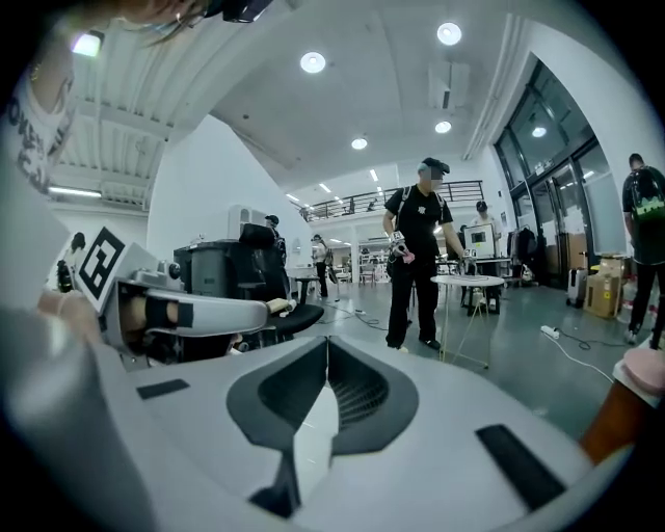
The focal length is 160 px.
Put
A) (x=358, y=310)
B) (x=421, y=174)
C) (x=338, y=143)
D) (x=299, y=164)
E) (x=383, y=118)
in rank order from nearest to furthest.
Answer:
(x=421, y=174), (x=358, y=310), (x=383, y=118), (x=338, y=143), (x=299, y=164)

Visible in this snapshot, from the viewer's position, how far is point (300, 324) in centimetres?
97.4

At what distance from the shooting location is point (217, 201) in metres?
2.153

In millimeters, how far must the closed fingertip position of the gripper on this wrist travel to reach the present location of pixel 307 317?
1027

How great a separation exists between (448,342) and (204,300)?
1.796m

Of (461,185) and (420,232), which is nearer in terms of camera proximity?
(420,232)

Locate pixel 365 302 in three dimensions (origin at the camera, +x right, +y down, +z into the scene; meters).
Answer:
(0.639, 0.837, 3.022)

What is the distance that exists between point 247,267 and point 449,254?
285.9cm

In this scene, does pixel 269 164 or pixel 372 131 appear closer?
pixel 372 131

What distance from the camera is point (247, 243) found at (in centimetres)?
125.6

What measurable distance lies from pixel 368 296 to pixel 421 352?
7.984 ft

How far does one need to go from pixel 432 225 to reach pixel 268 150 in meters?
6.886

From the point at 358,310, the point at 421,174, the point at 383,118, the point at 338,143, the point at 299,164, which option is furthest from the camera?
the point at 299,164

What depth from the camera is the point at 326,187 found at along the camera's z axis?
685.3 centimetres

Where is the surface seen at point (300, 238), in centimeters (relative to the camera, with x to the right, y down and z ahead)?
(-93.3, -65.2, 440.0)

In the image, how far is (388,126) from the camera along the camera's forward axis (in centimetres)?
417.7

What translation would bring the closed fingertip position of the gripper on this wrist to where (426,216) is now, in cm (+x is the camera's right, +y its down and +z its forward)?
(79.4, -42.9, 107.0)

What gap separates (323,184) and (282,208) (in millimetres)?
3773

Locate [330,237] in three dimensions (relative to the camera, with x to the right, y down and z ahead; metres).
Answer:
(-0.096, -0.985, 6.415)

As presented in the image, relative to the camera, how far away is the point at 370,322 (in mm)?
1976

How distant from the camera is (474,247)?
1.705 meters

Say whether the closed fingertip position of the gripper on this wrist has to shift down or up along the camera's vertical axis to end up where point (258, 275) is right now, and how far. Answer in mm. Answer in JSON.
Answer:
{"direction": "down", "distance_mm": 73}

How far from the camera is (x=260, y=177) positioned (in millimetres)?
3127

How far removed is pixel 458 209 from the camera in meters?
4.447

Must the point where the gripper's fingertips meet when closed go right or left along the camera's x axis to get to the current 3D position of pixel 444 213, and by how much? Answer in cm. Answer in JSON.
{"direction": "right", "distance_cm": 98.1}

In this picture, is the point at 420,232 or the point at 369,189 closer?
the point at 420,232

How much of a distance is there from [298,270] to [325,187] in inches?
189.07
